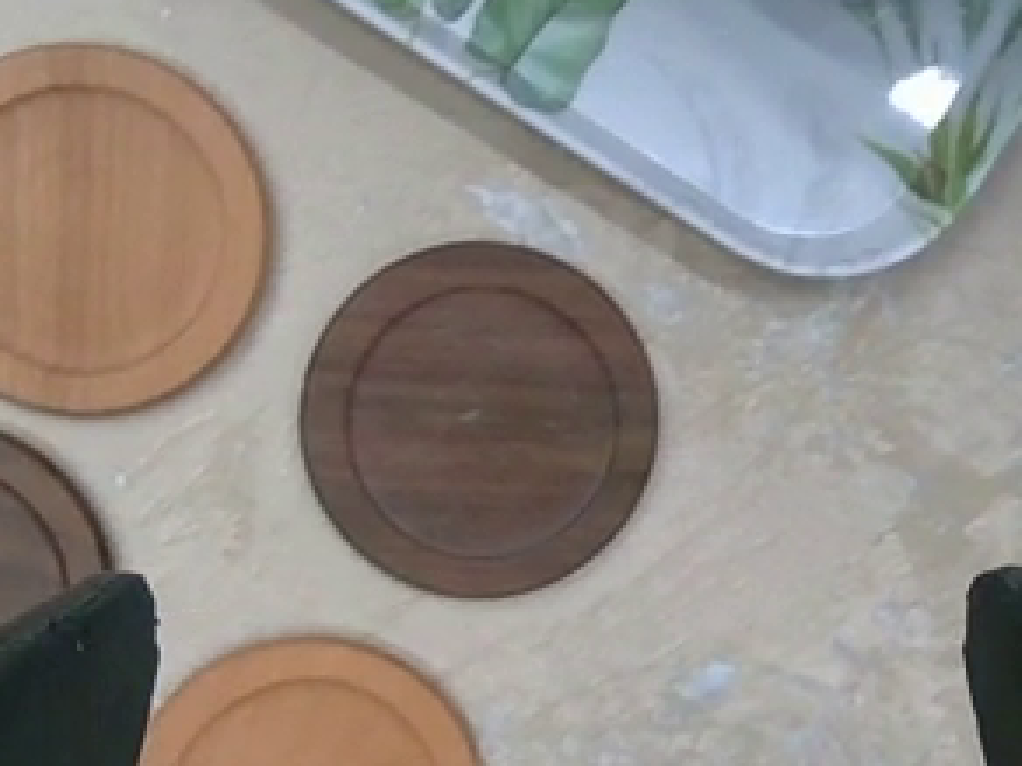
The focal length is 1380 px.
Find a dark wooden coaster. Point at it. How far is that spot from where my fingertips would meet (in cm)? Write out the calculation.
Where the fingertips would meet: pixel (558, 594), depth ≈ 15.0 cm
Dark wooden coaster: pixel (481, 393), depth ≈ 34.8 cm
Ahead = object depth - fingertip depth = 34.8 - 15.0 = 19.8 cm
Right of the fingertips ≈ -2.1 cm
Down from the fingertips ≈ -3.0 cm
Total distance = √(ahead² + right² + down²) = √(19.8² + (-2.1)² + (-3.0)²) = 20.1 cm
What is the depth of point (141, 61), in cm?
33.4
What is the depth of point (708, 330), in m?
0.358
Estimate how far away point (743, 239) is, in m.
0.343
